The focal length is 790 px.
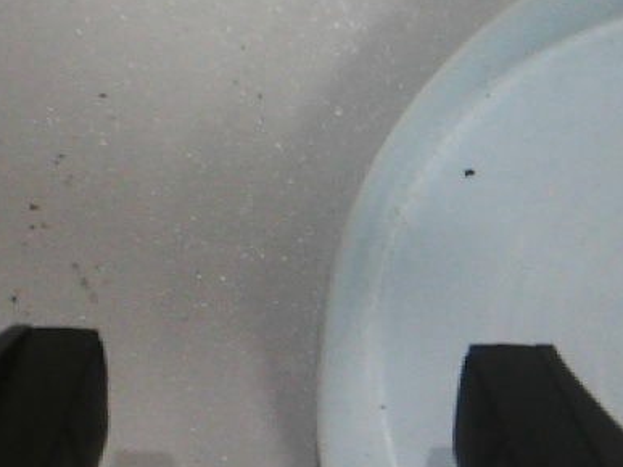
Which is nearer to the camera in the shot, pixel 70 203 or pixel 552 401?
pixel 552 401

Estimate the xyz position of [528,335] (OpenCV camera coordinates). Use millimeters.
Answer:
(47, 22, 174)

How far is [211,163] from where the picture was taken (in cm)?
17.4

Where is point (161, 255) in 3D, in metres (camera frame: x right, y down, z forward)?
(-0.033, 0.005, 0.174)

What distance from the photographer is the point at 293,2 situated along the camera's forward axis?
0.175m

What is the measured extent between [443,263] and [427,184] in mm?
18

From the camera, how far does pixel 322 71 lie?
17.5cm

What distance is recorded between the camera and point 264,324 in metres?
0.174

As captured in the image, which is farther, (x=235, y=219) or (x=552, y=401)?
(x=235, y=219)

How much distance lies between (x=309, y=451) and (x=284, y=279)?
38mm

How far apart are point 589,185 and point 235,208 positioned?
0.254ft

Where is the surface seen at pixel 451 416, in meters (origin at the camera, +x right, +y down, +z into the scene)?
(0.030, 0.040, 0.174)

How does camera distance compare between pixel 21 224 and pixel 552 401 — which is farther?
pixel 21 224

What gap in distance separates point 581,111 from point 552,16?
2.1 centimetres

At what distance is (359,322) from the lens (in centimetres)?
17.4

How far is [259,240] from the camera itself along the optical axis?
0.572 feet

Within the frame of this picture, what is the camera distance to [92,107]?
6.85 inches

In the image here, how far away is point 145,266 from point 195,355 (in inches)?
0.88

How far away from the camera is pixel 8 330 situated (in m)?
0.107

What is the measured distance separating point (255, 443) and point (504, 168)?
0.081 m

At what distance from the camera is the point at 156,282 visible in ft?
0.570
